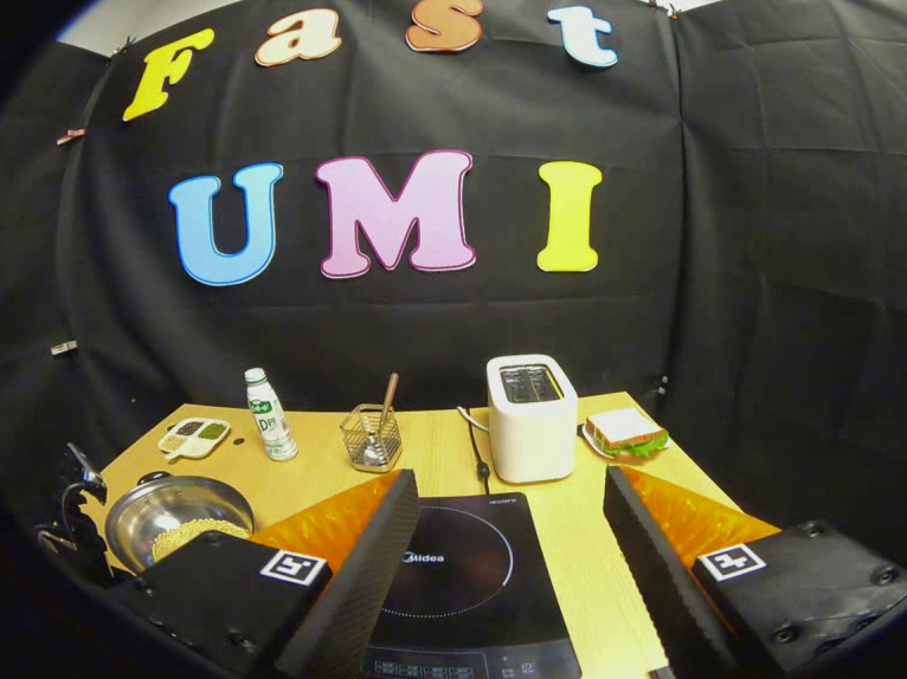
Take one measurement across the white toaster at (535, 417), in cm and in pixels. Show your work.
True size ≈ 12.8 cm
Edge pixels: (490, 420), (577, 416)
Apparent size = sqrt((577 - 490)^2 + (420 - 416)^2) = 87 px
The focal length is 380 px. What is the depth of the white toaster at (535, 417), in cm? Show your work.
Distance = focal length * true size / apparent size = 380 * 12.8 / 87 = 55.9 cm
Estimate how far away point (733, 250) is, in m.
0.886
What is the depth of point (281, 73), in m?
0.655
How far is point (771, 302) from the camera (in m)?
0.794
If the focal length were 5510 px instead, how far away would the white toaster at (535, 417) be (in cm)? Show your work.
Distance = focal length * true size / apparent size = 5510 * 12.8 / 87 = 810.7 cm
